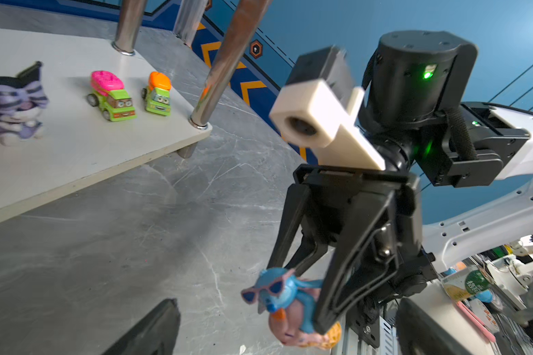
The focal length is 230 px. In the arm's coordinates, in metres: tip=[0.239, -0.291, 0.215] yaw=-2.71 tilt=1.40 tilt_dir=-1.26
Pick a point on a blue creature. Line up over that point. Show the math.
Blue creature: at (278, 287)
Spot straight below the gripper: below the picture
Offset right in the picture ≈ 0.010 m
Offset up in the picture ≈ 0.023 m
Picture right, in the arm's axes = (cos(yaw), sin(yaw)) = (cos(-2.71), sin(-2.71)) = (-0.908, -0.418)
Picture up, in the arm's axes = (-sin(yaw), cos(yaw)) = (0.418, -0.908)
Move = offset right × picture right + offset up × picture up = 0.010 × (-0.908, -0.418) + 0.023 × (0.418, -0.908) = (0.001, -0.025) m
Target = tip + move = (0.239, -0.291) + (0.001, -0.025) = (0.240, -0.316) m
Distance to move = √(0.001² + (-0.025)²) = 0.025 m
Lined up to begin with (within 0.02 m)? 0.025 ≥ 0.02, so no
